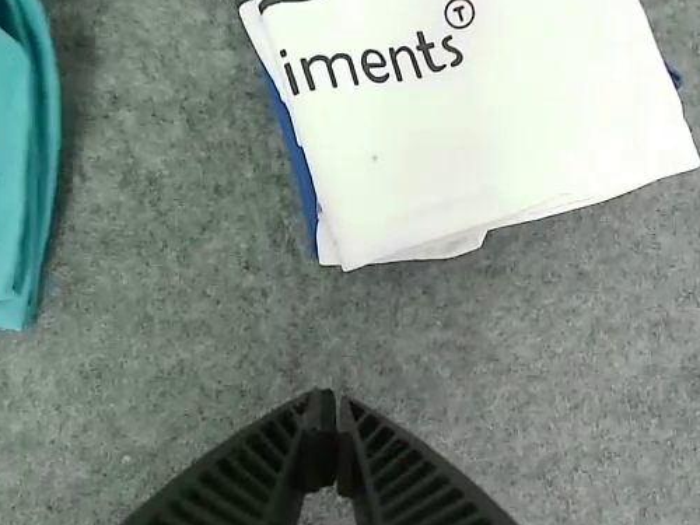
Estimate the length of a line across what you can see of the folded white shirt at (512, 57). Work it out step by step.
Actual size ≈ 14.7 cm
Edges: (283, 132), (646, 15)
Size in pixels = √((646 - 283)² + (132 - 15)²) = 381 px
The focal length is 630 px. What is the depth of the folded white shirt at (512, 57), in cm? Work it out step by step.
Depth = focal length · actual size / size in pixels = 630 · 14.7 / 381 = 24.3 cm
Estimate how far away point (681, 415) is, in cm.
29.4
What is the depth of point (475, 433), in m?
0.276
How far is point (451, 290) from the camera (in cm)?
27.5
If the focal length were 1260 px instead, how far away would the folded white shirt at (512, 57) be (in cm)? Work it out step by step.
Depth = focal length · actual size / size in pixels = 1260 · 14.7 / 381 = 48.6 cm
